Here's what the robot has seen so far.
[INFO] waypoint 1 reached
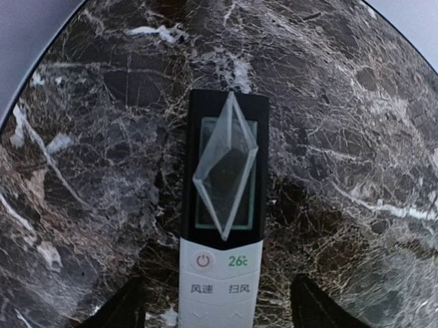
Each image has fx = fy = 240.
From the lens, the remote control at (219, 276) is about 7.4 cm away.
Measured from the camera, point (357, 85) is 11.2 cm away.
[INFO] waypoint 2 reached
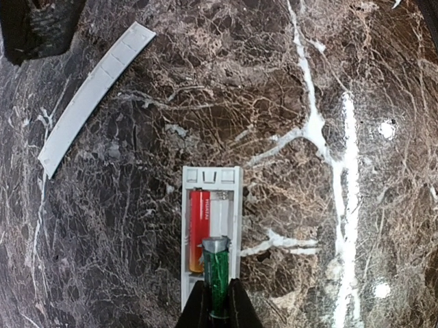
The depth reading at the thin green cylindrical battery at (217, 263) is 8.1 cm.
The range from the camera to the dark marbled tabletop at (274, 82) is 13.4 cm.
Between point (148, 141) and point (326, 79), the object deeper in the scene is point (148, 141).
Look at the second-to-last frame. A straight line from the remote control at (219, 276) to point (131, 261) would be 4.5 cm long.
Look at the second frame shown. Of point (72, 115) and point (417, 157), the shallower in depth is point (417, 157).
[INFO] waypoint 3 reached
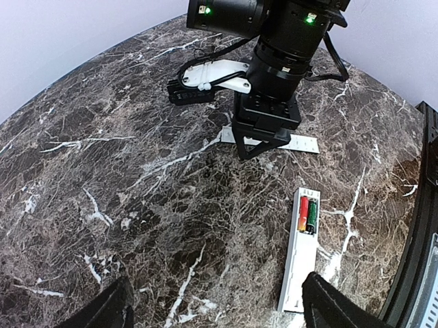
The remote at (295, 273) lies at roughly 21.9 cm from the camera.
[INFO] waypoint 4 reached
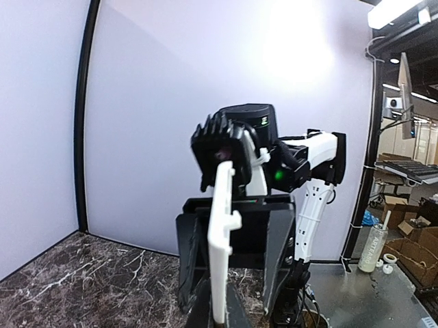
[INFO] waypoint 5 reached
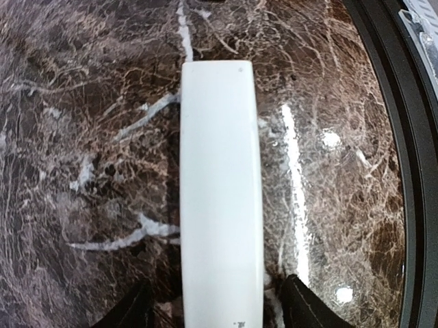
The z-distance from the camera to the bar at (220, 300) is 7.2 cm.
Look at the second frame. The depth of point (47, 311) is 16.6 cm.
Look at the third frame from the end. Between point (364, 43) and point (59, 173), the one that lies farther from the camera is point (364, 43).
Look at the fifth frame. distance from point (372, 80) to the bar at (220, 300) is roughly 14.1 cm
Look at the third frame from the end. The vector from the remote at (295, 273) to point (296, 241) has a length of 3.5 cm.
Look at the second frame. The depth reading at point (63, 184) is 16.7 cm.
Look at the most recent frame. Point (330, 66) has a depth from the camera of 11.4 cm.
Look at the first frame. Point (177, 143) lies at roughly 10.1 cm from the camera.
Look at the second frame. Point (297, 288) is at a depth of 12.0 cm.
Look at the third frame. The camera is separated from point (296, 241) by 23.8 cm.
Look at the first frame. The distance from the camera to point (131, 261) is 9.6 cm.
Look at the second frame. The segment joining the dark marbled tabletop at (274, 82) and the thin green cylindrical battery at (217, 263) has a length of 10.8 cm.
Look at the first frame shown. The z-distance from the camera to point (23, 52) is 9.6 cm.
